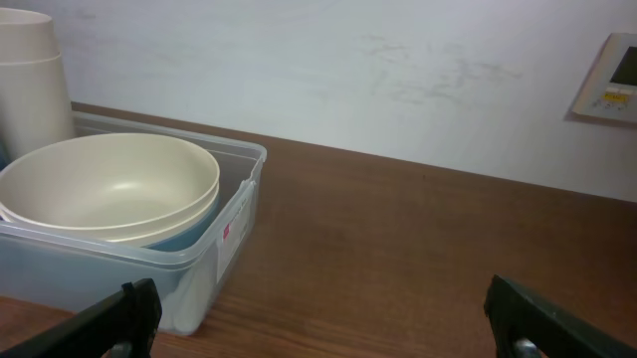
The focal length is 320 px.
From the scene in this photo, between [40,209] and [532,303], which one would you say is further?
[40,209]

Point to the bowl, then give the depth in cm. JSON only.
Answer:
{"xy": [109, 184], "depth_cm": 35.1}

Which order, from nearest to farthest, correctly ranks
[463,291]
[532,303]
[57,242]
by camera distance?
[532,303]
[57,242]
[463,291]

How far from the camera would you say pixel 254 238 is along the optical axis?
1.223 ft

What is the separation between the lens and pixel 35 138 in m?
0.314

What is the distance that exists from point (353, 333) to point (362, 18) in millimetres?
463

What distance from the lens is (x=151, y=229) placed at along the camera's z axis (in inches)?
9.60

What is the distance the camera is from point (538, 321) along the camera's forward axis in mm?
72

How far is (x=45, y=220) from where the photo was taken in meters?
0.290

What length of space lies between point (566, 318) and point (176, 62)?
2.188 ft

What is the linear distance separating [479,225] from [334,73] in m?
0.339

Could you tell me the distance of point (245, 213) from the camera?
12.47 inches

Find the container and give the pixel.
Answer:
(224, 244)

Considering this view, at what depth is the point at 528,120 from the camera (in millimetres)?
551

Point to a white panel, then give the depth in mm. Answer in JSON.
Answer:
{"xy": [608, 77], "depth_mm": 492}

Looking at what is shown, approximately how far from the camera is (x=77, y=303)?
256mm

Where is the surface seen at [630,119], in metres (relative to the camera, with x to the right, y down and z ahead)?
(0.507, -0.094, 0.516)

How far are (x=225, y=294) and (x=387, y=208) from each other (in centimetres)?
26.0

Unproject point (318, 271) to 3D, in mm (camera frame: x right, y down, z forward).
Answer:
(2, 99, 340)

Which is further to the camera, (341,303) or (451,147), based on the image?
(451,147)
